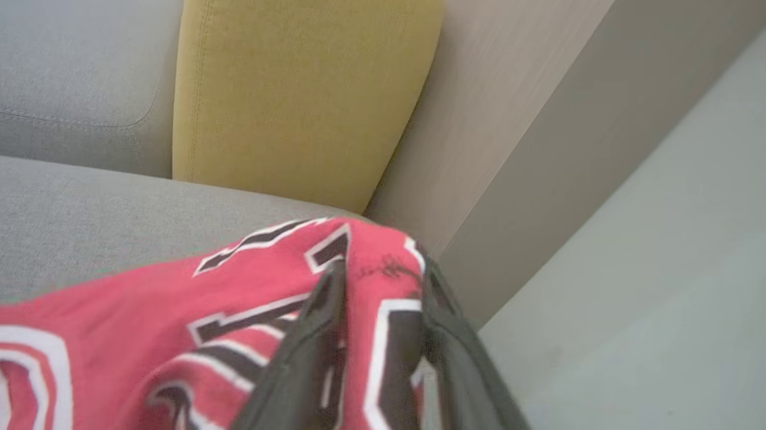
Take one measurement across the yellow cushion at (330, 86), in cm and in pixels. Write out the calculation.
Real size ≈ 30.8 cm
Endpoints: (176, 74), (420, 94)
Size in the image = √((420 − 176)² + (94 − 74)²) = 245 px
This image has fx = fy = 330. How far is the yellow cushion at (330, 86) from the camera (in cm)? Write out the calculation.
Depth = focal length × real size / size in the image = 330 × 30.8 / 245 = 41.5 cm
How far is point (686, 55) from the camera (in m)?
0.33
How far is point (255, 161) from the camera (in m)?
0.44
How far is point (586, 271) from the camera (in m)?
0.49
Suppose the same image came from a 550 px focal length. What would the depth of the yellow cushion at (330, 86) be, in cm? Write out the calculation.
Depth = focal length × real size / size in the image = 550 × 30.8 / 245 = 69.1 cm
